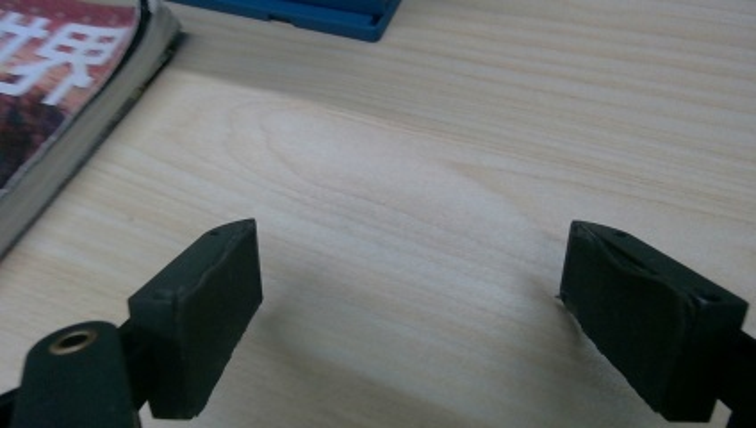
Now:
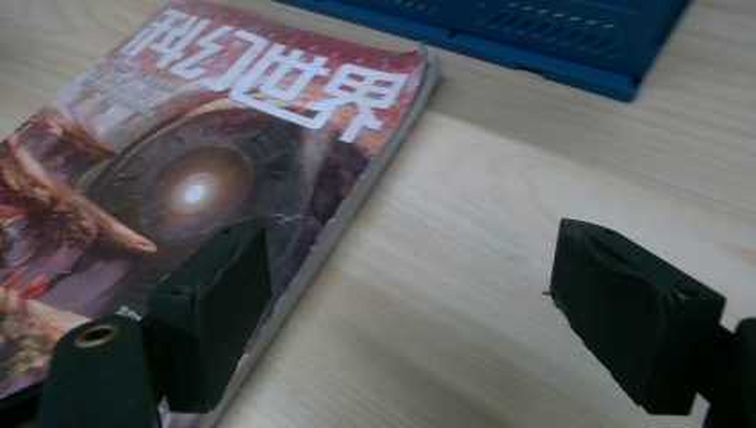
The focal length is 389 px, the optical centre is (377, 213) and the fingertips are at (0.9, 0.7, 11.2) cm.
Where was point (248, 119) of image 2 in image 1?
out of view
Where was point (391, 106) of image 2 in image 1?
[106, 61]
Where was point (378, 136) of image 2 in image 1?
[83, 93]
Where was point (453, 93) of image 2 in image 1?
[201, 49]
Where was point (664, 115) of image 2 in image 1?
[405, 50]
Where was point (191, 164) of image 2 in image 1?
out of view
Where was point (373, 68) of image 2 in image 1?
[98, 25]
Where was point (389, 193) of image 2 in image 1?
[110, 158]
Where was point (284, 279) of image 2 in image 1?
out of view
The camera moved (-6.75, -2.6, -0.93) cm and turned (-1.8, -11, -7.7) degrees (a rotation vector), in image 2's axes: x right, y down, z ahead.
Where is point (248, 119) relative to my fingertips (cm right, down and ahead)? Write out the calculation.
Match in image 1: out of view, so can't triangulate
Depth by eye ~ 17.9 cm
Right of the camera = (x - centre x) * depth / focal length = (248 - 377) * 17.9 / 389 = -5.9 cm
Down from the camera = (y - centre y) * depth / focal length = (119 - 213) * 17.9 / 389 = -4.3 cm
Offset = (right, down, depth) - fingertips = (-5.9, -4.3, 17.9) - (0.9, 0.7, 11.2) = (-6.8, -5.0, 6.7) cm
Between the fingers? no
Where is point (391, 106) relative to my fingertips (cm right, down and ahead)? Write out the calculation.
Match in image 1: (106, 61)
Lens distortion: small
Without the rotation = (106, 61) rotated by (1.8, 11, 7.7) degrees = (223, 35)
Disparity in x = 223 - 391 = -168 px
Pixels from centre = 223 - 377 = -154 px
Depth = (focal length * move right - pixels from centre * move ahead) / disparity = (389 * (-6.75) - (-154) * (-0.93)) / (-168) = (-2625.75 - 143.22) / (-168) = -2768.97 / (-168) = 16.5 cm
Right of the camera = (x - centre x) * depth / focal length = (391 - 377) * 16.5 / 389 = 0.6 cm
Down from the camera = (y - centre y) * depth / focal length = (106 - 213) * 16.5 / 389 = -4.5 cm
Offset = (right, down, depth) - fingertips = (0.6, -4.5, 16.5) - (0.9, 0.7, 11.2) = (-0.3, -5.2, 5.3) cm
Between the fingers? no
